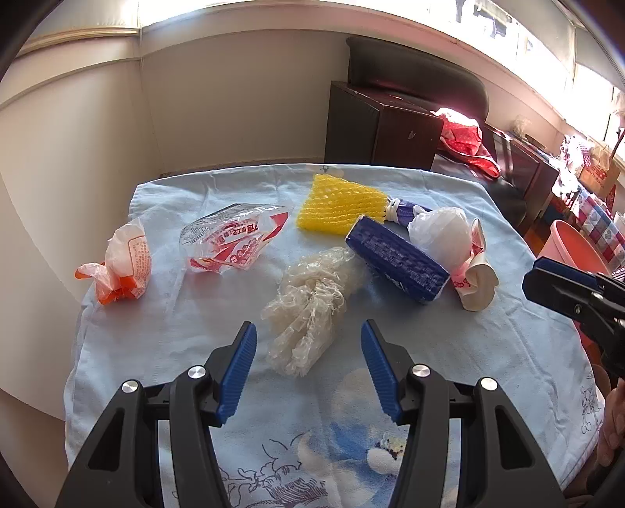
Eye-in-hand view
Question: Looking at the picture, what's the actual width of the small blue tissue packet near (x=385, y=251)? Answer in m.
Answer: About 0.027m.

